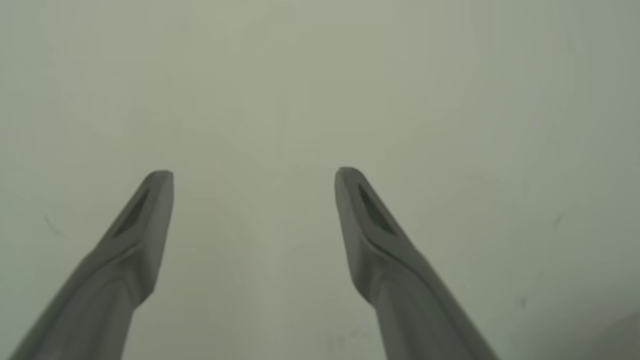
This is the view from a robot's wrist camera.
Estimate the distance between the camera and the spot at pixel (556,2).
about 351 mm
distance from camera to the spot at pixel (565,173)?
about 391 mm
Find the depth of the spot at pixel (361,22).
about 367 mm
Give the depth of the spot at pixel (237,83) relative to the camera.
about 392 mm
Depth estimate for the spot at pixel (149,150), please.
about 419 mm
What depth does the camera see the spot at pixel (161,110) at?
about 406 mm
